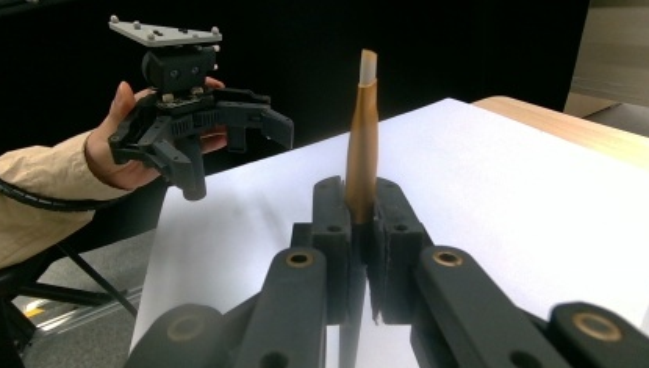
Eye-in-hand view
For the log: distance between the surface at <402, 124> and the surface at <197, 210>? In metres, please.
0.332 meters
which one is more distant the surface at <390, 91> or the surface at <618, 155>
The surface at <390, 91>
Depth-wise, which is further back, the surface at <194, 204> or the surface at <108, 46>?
The surface at <108, 46>
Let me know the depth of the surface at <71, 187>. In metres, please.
0.327 meters
